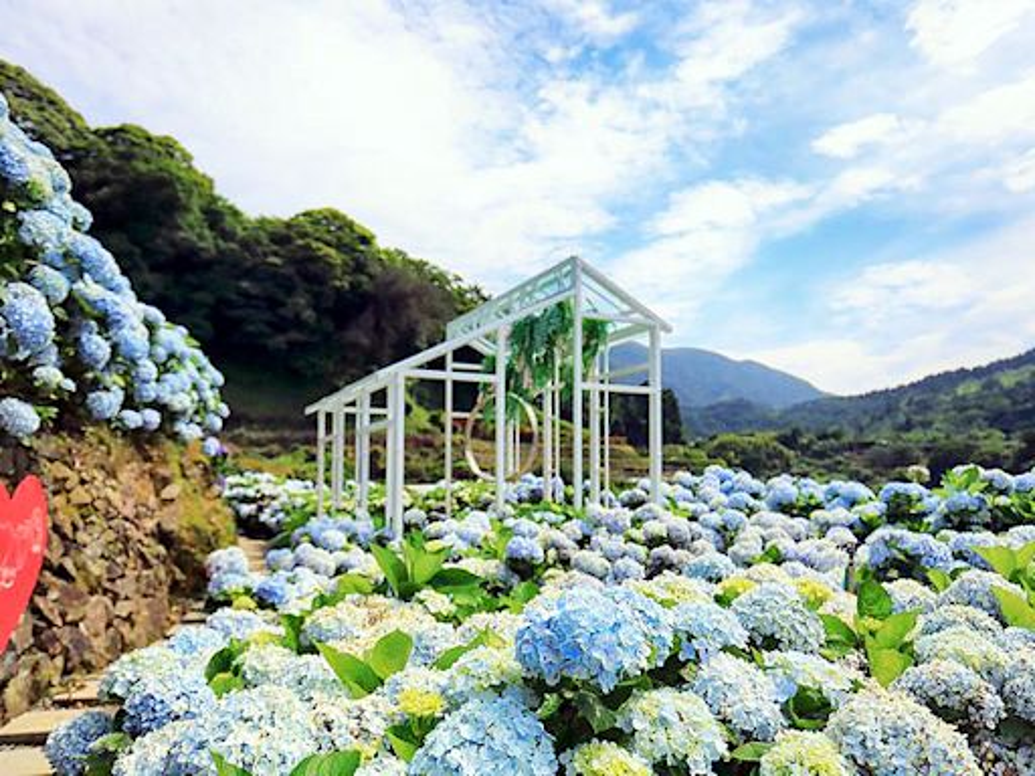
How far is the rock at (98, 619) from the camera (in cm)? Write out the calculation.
Edge pixels: (104, 596), (89, 636)
Physical size ≈ 17.8 cm
Apparent size = √((104 - 89)² + (636 - 596)²) = 43 px
Focal length ≈ 810 px
Depth = focal length · physical size / apparent size = 810 · 17.8 / 43 = 335.3 cm
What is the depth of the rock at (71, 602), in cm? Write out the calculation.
Edge pixels: (70, 583), (70, 621)
Physical size ≈ 15.0 cm
Apparent size = 621 - 583 = 38 px
Depth = focal length · physical size / apparent size = 810 · 15.0 / 38 = 319.7 cm
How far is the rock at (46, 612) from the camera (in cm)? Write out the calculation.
Edge pixels: (30, 603), (63, 623)
Physical size ≈ 14.2 cm
Apparent size = √((63 - 30)² + (623 - 603)²) = 39 px
Depth = focal length · physical size / apparent size = 810 · 14.2 / 39 = 294.9 cm
